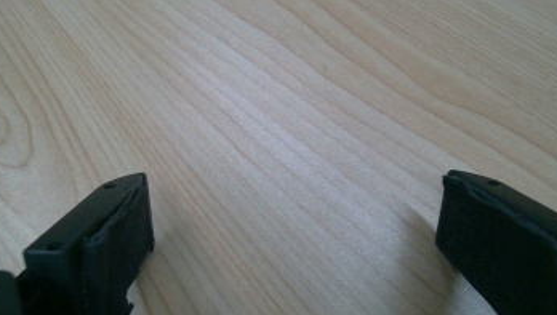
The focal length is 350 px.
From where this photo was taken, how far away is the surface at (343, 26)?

~0.15 metres

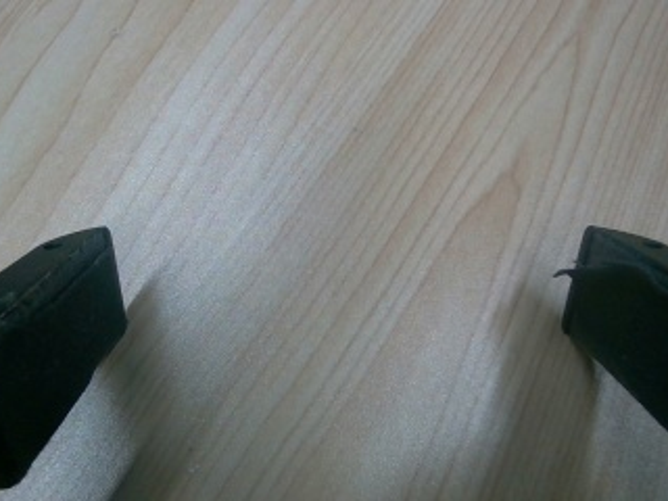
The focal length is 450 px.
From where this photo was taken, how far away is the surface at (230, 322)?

~0.10 metres

